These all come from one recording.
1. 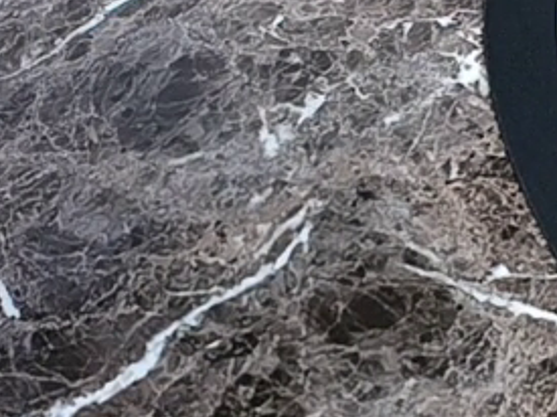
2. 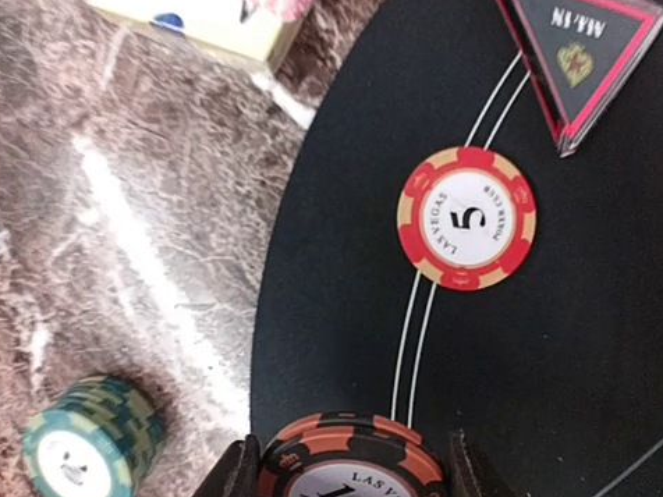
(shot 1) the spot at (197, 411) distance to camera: 11.5 inches
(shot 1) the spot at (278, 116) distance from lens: 13.6 inches
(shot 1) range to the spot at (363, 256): 12.6 inches
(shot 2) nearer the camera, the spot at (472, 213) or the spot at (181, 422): the spot at (472, 213)
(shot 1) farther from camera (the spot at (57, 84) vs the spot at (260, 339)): the spot at (57, 84)
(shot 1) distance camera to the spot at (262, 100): 13.8 inches
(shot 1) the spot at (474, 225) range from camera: 12.8 inches
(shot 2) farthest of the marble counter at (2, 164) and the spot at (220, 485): the marble counter at (2, 164)
